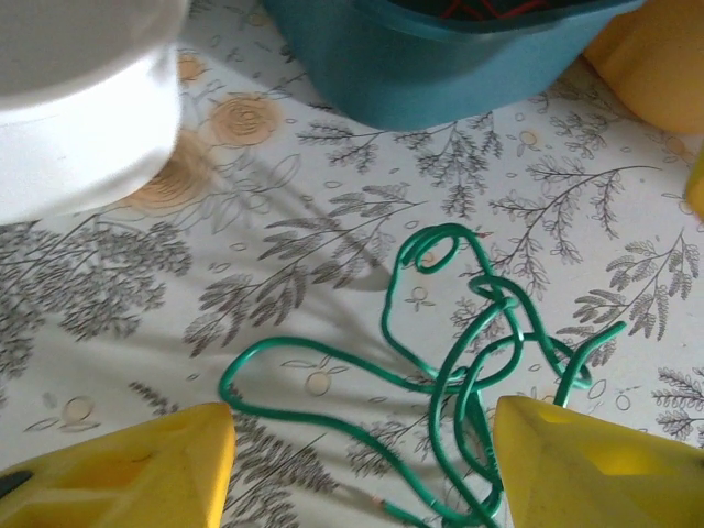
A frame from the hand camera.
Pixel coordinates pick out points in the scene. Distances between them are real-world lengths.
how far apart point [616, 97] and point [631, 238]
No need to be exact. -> Looks like 10 centimetres.
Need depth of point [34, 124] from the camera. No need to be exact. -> I'd say 10 centimetres.
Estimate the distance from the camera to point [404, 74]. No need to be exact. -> Roughly 15 centimetres from the viewpoint.
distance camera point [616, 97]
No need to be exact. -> Looks like 24 centimetres.
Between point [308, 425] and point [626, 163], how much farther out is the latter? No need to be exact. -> Around 8 centimetres, I think.
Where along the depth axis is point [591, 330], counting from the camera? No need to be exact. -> Its depth is about 18 centimetres.
